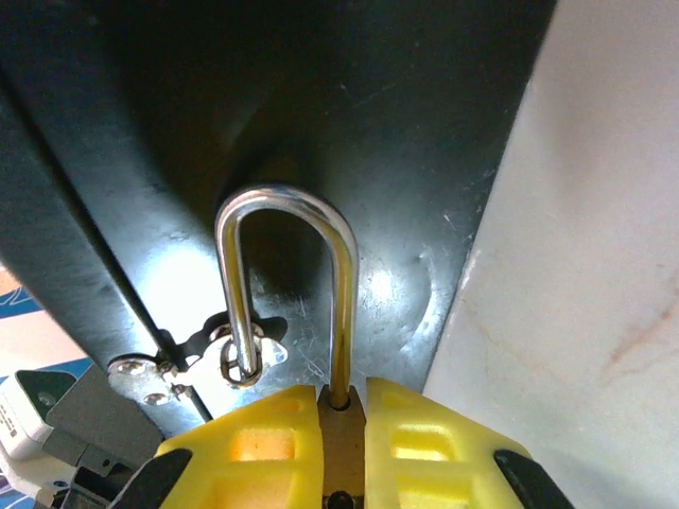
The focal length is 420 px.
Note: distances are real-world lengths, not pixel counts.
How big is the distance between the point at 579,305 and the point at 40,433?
0.815 ft

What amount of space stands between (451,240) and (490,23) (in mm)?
45

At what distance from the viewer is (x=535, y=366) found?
7.9cm

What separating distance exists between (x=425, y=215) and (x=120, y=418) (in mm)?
160

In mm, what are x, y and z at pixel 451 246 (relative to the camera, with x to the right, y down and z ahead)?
(26, -2, 93)

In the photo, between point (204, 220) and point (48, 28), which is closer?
point (48, 28)

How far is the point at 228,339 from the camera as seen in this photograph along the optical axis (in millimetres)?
98

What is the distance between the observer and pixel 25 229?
7.1 centimetres

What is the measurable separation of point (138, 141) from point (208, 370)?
6.5 centimetres

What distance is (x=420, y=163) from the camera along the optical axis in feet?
0.24

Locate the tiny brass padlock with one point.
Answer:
[342,451]

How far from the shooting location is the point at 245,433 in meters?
0.07

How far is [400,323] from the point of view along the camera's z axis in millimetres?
113

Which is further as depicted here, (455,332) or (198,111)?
(455,332)

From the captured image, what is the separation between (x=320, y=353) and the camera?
0.12 meters

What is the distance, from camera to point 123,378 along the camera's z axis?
0.11 metres

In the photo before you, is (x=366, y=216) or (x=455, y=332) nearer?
(x=366, y=216)

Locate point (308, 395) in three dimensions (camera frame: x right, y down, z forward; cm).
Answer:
(-0.6, 2.8, 8.3)
